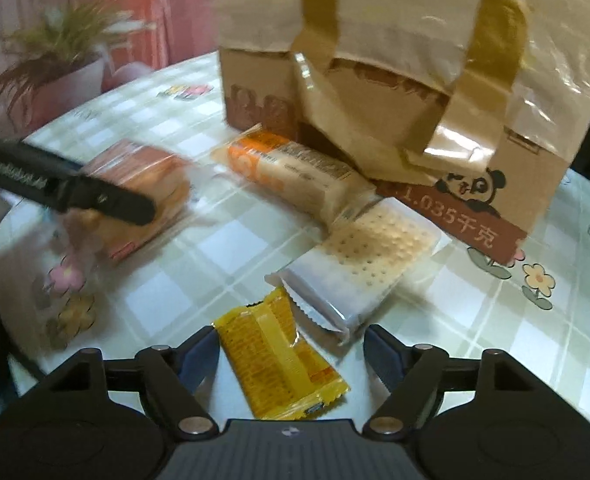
Along the viewing direction, how far away is point (161, 288) in centimeters? Roughly is fine. Answer in a sentence.
Answer:
The camera sees point (161, 288) at a depth of 19 centimetres.
Depth-wise, which is further back, point (430, 22) or point (128, 366)? Answer in a sentence.
Answer:
Of point (430, 22) and point (128, 366), the camera is farther from point (430, 22).
please estimate depth for point (44, 131)
Give it in centimeters. Roughly is fine. Answer in a sentence.
Answer:
From the viewpoint of this photo, point (44, 131) is 37 centimetres away.
Along the viewing direction, how far away is point (113, 353) in centimeters? Roughly is fine. Answer in a sentence.
Answer:
The range from the camera to point (113, 353) is 16 centimetres.
Depth of point (114, 186) from the viewer in centimeters? Roughly is fine. Answer in a sentence.
Answer:
The estimated depth of point (114, 186) from the camera is 15 centimetres.
